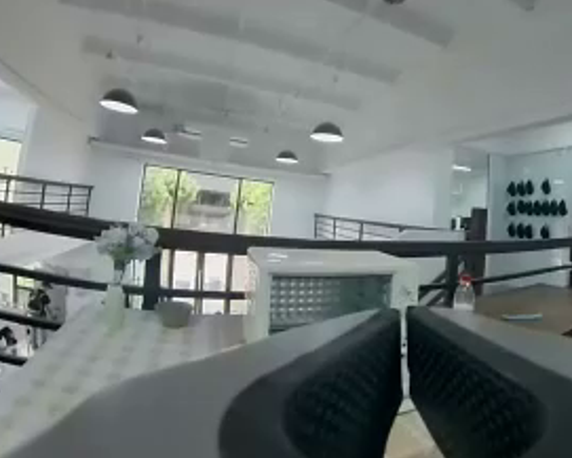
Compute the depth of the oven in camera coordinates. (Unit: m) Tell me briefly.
0.91 m from the camera.

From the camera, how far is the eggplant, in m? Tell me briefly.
There isn't an eggplant in this view.

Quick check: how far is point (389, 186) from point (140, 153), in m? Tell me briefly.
5.16 m

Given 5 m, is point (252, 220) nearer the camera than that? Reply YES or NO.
NO.

